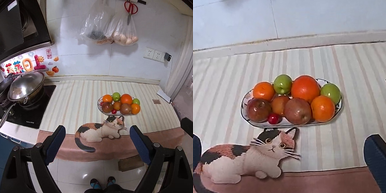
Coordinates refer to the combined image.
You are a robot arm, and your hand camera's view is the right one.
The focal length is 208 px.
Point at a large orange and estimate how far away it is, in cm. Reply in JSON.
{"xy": [305, 88], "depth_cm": 52.2}
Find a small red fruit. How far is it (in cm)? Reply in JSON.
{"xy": [273, 118], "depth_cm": 51.9}
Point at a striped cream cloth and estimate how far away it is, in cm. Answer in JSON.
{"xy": [223, 91], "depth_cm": 66.8}
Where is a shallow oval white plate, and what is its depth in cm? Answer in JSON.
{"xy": [337, 111], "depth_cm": 51.6}
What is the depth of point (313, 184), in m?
0.406
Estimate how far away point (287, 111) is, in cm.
48.2
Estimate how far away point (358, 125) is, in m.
0.499
